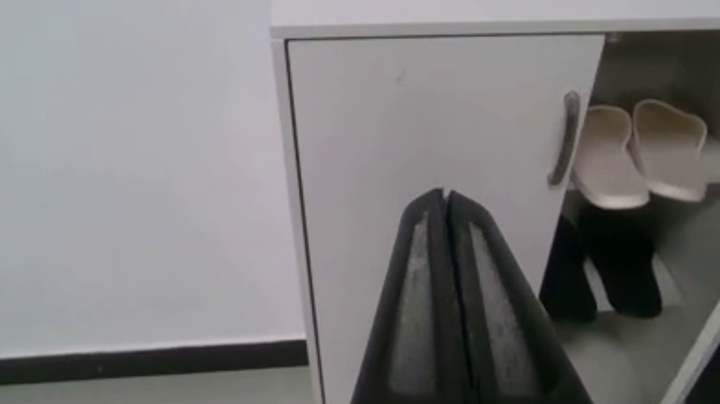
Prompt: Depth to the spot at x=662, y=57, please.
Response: approximately 78.8 cm

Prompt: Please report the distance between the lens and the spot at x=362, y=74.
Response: approximately 45.7 cm

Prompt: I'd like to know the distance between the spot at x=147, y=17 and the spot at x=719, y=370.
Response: approximately 97.3 cm

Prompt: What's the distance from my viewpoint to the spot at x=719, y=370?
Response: approximately 92.6 cm

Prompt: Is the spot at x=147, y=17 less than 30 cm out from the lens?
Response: no

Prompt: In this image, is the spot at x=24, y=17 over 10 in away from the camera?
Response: yes

